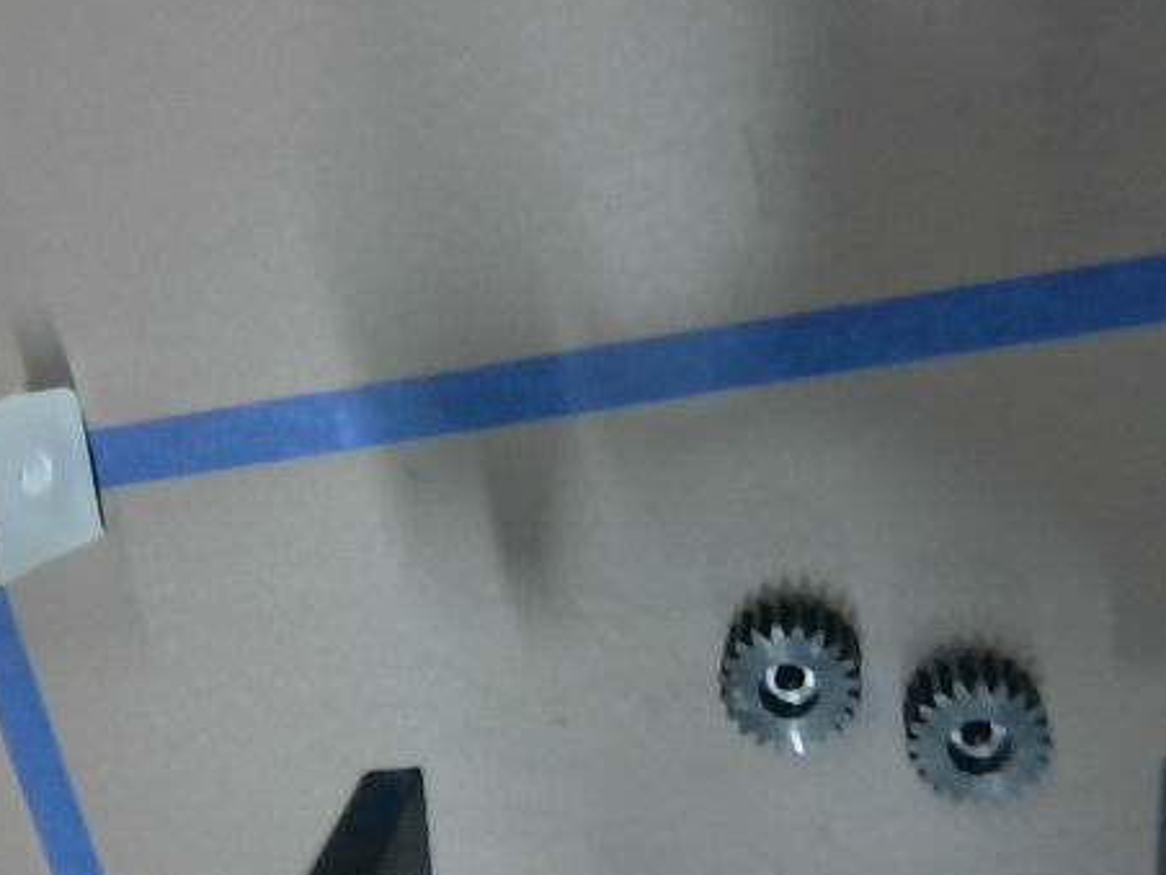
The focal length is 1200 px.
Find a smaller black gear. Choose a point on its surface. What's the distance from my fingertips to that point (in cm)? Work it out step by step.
Where the fingertips would meet: at (785, 790), depth ≈ 16.0 cm
Smaller black gear: at (976, 718), depth ≈ 20.0 cm
Forward = object depth - fingertip depth = 20.0 - 16.0 = 4.0 cm
Right of the fingertips ≈ 3.5 cm
Down from the fingertips ≈ 0.2 cm
Distance = √(forward² + right² + down²) = √(4.0² + 3.5² + 0.2²) = 5.3 cm
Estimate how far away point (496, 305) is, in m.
0.197
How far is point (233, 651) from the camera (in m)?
0.217
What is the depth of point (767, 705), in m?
0.201
